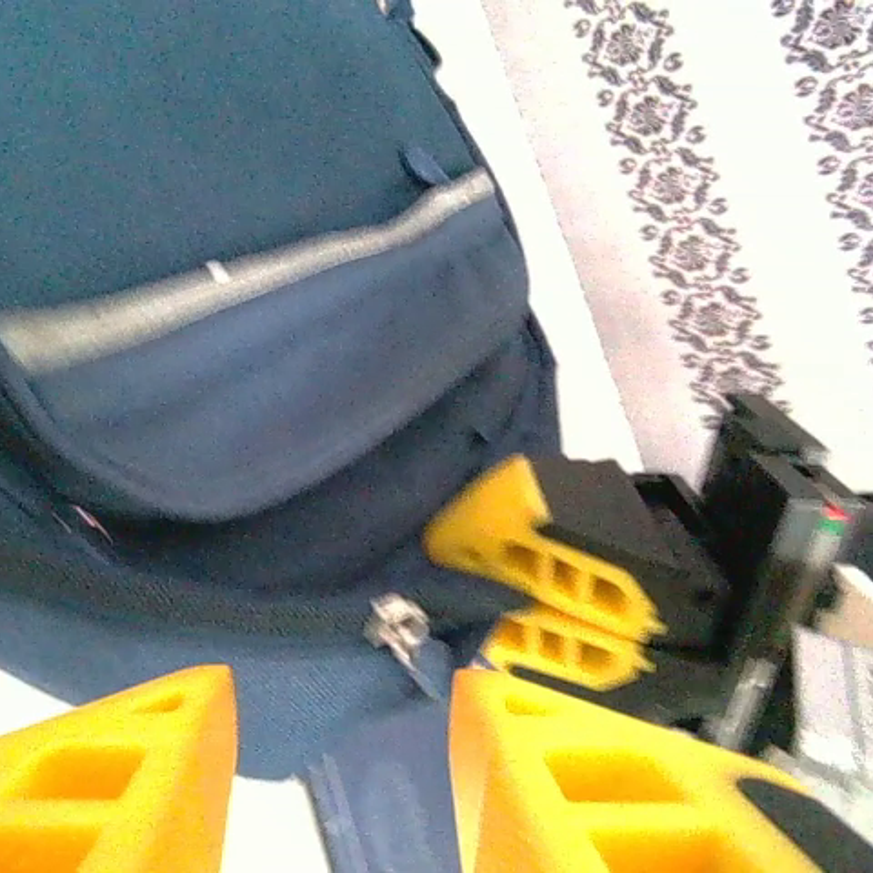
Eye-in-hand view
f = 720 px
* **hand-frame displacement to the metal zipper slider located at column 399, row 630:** right: 12 mm, down: 27 mm, forward: 46 mm
